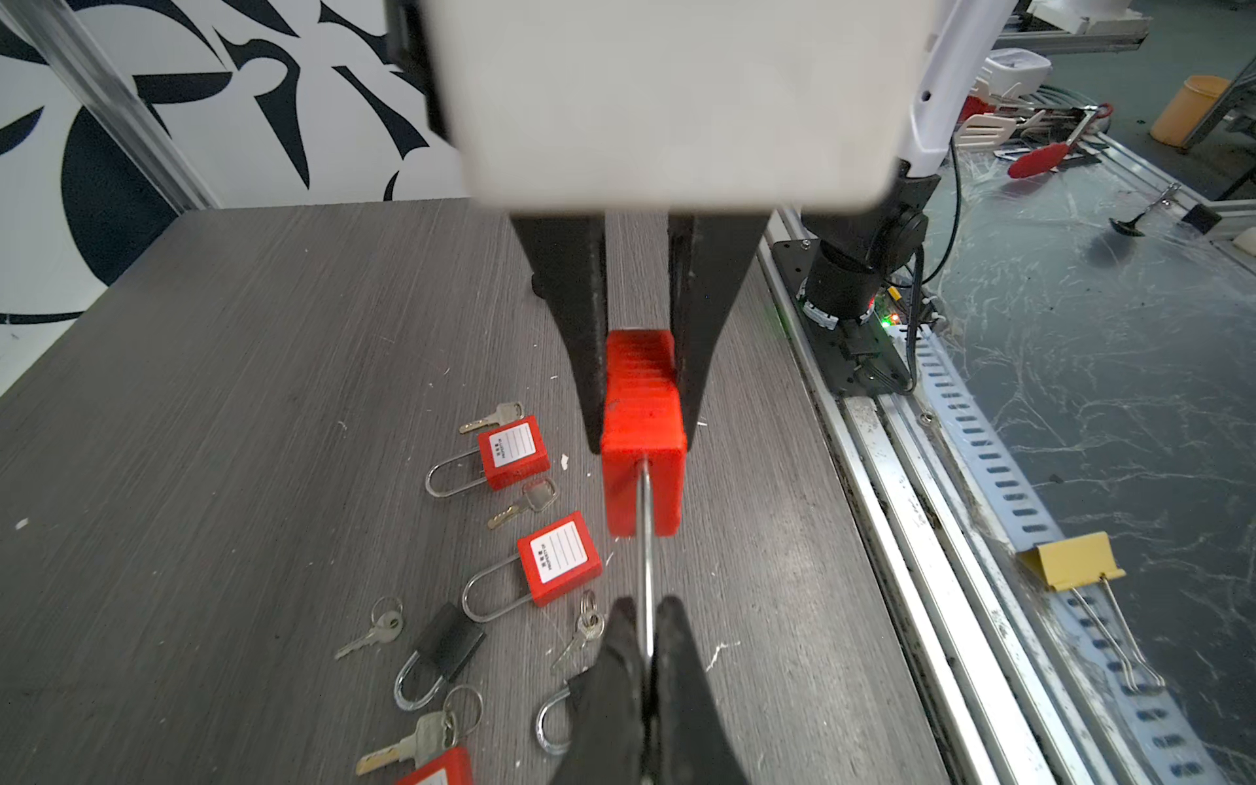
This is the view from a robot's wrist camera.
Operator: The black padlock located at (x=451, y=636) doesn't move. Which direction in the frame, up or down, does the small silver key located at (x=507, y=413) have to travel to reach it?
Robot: down
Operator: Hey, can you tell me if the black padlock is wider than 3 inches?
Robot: No.
